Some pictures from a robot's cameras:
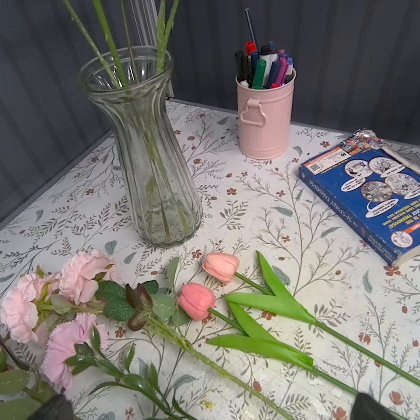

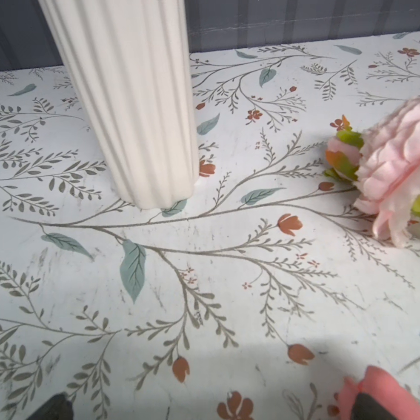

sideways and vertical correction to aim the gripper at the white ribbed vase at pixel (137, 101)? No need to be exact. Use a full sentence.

To line the gripper up with the white ribbed vase at pixel (137, 101), it should move 33 mm to the left and 84 mm up.

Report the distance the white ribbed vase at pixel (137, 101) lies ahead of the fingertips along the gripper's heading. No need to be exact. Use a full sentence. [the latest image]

The fingertips would draw even with the white ribbed vase at pixel (137, 101) after a forward move of 84 mm.

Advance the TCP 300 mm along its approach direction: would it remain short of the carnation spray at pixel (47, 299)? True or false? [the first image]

False.

